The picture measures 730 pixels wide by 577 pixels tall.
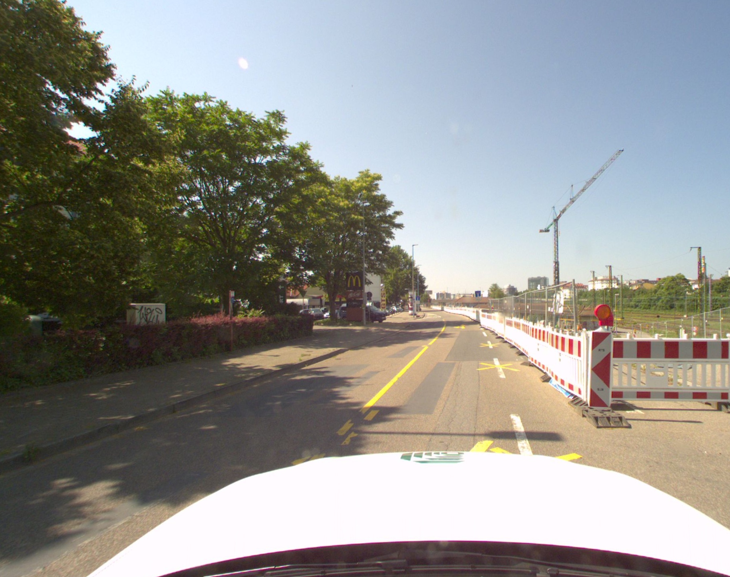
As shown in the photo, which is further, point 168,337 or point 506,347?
point 506,347

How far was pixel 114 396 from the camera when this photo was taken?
24.5 feet

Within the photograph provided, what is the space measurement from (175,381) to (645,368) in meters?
10.6

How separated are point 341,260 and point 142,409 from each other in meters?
27.8

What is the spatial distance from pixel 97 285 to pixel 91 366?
5.65 feet

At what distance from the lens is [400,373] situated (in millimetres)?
9061

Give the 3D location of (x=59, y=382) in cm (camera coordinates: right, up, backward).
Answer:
(-575, -181, -851)

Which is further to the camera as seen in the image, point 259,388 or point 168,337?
point 168,337

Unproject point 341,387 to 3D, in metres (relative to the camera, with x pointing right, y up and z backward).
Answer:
(-0.40, -1.93, -7.79)

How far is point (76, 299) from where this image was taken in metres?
10.2

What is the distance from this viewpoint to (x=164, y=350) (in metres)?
11.1

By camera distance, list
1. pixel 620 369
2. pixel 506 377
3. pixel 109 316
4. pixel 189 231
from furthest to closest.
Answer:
1. pixel 189 231
2. pixel 109 316
3. pixel 620 369
4. pixel 506 377

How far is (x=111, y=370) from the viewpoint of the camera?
966cm

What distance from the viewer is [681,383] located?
6.38 m

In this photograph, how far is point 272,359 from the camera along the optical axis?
12.1 meters

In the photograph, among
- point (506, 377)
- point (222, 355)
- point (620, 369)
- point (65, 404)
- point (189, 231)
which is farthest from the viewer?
point (189, 231)

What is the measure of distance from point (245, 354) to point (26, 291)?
542 centimetres

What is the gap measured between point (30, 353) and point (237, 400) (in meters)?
3.84

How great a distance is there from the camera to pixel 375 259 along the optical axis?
35.5 meters

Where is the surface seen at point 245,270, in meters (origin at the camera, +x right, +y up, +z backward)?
(-5.65, 0.84, -20.52)

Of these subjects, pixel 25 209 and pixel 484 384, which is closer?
pixel 484 384

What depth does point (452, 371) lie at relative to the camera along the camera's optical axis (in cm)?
880

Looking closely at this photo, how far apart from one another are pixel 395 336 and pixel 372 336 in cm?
153
